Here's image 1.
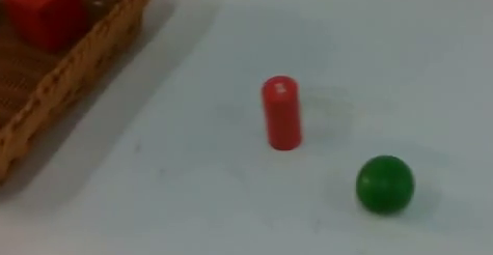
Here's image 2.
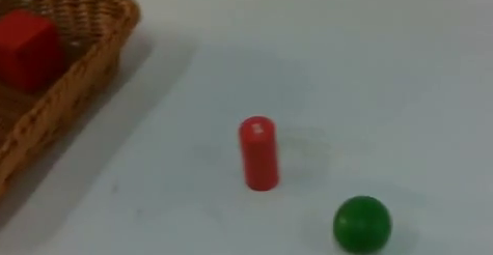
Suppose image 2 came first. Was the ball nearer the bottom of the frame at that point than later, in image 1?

Yes

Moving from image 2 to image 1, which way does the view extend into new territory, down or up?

Down

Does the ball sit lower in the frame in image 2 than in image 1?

Yes

